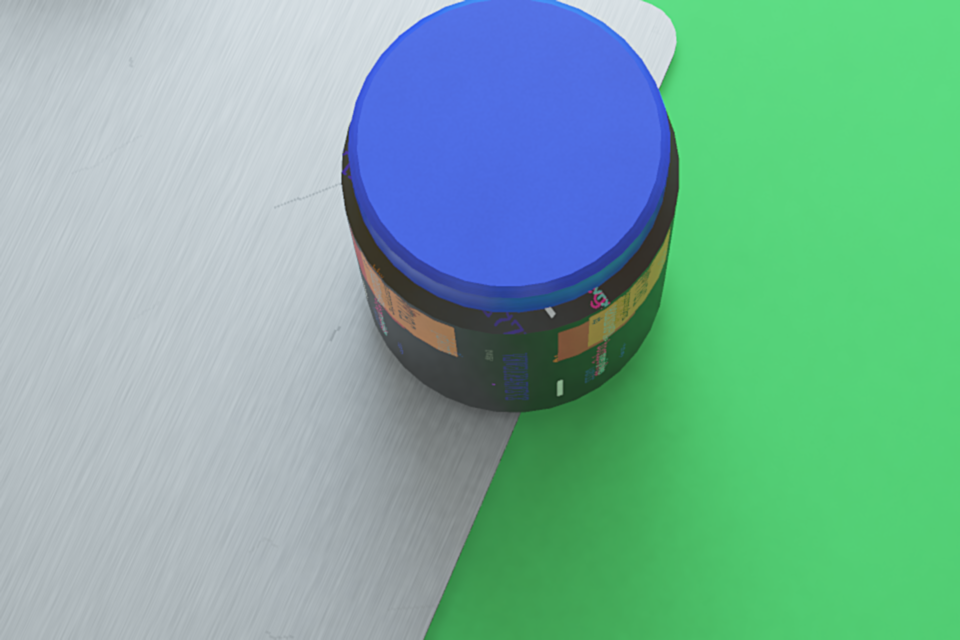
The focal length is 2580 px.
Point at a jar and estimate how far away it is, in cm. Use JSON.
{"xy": [511, 201], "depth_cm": 54.1}
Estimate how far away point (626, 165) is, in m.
0.54
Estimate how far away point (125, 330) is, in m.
0.64
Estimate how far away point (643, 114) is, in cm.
54.5
